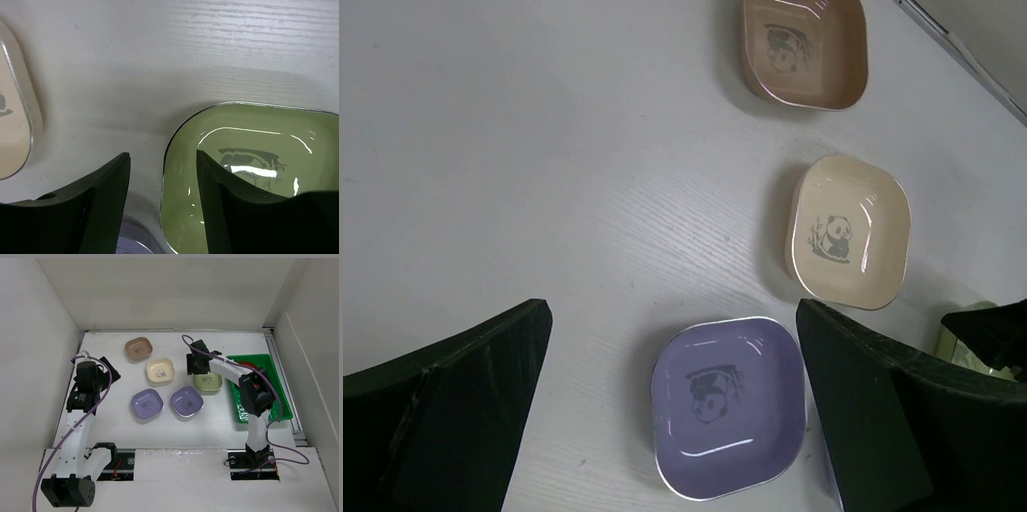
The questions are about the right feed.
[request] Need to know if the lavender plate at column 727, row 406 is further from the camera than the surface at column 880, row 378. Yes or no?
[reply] yes
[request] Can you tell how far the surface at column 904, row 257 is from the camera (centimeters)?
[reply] 42.9 cm
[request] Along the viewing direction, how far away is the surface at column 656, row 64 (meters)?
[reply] 0.367 m
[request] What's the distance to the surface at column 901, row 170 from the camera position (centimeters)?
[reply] 47.7 cm
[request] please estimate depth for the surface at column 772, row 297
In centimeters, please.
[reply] 40.3 cm
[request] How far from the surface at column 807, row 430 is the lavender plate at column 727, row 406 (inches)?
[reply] 3.8 in
